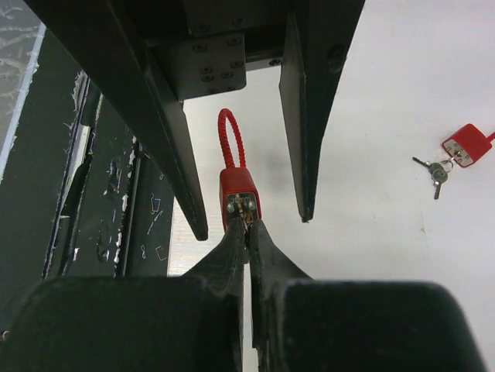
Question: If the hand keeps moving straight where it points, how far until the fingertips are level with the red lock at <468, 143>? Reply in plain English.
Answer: The remaining forward travel before the fingers are even with the red lock at <468, 143> is 5.7 inches.

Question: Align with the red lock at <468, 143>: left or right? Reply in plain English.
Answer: Horizontally, the red lock at <468, 143> is offset from the gripper to the right.

